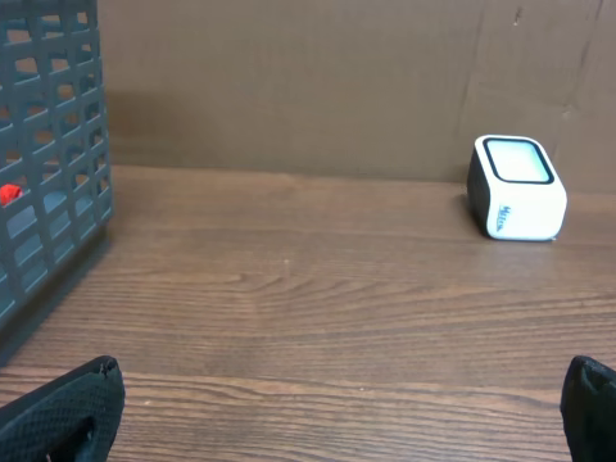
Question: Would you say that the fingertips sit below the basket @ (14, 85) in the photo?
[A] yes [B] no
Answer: A

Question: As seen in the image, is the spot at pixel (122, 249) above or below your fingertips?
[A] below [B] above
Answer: B

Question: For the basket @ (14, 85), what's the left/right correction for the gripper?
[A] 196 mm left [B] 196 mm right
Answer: A

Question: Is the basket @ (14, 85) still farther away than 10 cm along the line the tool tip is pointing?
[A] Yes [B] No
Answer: A

